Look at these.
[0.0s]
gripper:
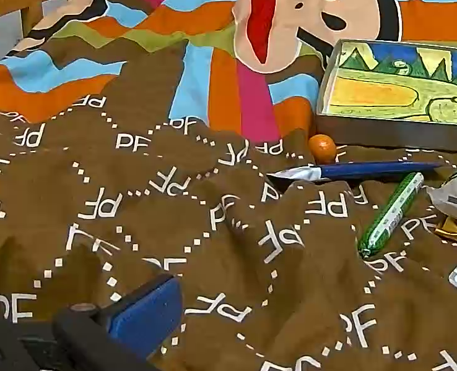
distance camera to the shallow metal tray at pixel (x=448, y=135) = 43.5 centimetres
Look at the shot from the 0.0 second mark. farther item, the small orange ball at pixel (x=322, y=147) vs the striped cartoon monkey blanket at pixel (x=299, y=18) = the striped cartoon monkey blanket
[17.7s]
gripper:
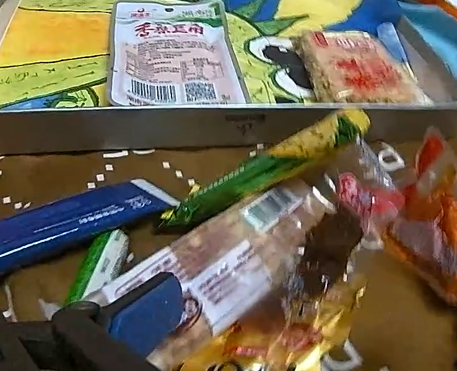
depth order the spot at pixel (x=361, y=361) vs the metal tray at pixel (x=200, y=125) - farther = the metal tray at pixel (x=200, y=125)
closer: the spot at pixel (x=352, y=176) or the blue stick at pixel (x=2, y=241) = the blue stick at pixel (x=2, y=241)
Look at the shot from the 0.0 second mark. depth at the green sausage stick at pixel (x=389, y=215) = 33.1 centimetres
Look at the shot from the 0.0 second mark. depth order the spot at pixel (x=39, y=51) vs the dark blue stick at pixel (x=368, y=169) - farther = the spot at pixel (x=39, y=51)
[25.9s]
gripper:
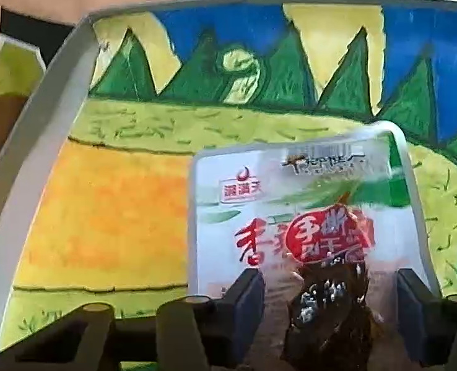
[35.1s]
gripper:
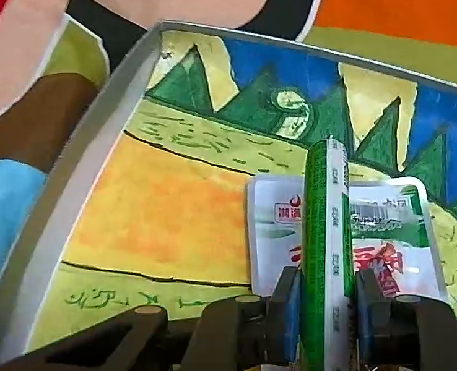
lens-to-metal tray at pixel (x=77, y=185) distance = 22.2 centimetres
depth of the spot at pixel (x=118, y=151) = 25.0 centimetres
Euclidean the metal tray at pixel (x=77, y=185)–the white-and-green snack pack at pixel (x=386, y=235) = 15.6 centimetres
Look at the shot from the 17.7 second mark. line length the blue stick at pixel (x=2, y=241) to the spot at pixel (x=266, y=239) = 11.7 centimetres
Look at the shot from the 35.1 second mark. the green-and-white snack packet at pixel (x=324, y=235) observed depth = 14.1 centimetres
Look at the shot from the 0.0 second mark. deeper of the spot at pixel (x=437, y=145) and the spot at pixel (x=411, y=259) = the spot at pixel (x=437, y=145)
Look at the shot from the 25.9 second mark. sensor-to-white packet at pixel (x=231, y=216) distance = 18.8 centimetres
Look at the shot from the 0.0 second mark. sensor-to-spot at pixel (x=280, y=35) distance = 64.1 centimetres
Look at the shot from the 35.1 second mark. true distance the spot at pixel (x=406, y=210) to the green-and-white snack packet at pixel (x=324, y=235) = 10.7 centimetres
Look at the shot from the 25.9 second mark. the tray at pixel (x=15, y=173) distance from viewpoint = 20.9 centimetres
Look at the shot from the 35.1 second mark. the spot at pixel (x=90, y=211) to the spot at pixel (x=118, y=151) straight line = 4.1 centimetres
